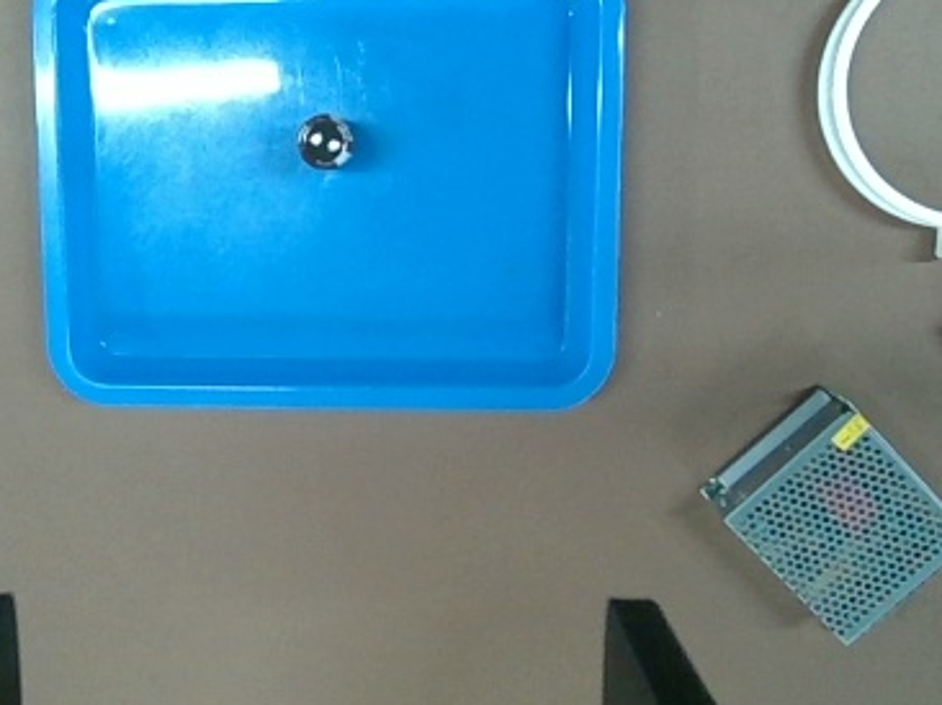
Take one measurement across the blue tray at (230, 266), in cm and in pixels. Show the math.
True span: about 33.6 cm
Edges: (39, 174), (618, 174)
Span in the image = 618 - 39 = 579 px
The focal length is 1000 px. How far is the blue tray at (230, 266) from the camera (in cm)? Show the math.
Distance from the camera = focal length * true span / span in the image = 1000 * 33.6 / 579 = 58.0 cm
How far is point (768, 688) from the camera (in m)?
0.632
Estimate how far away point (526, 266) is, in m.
0.602
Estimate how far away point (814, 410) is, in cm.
59.1
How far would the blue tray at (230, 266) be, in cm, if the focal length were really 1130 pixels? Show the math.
Distance from the camera = focal length * true span / span in the image = 1130 * 33.6 / 579 = 65.6 cm
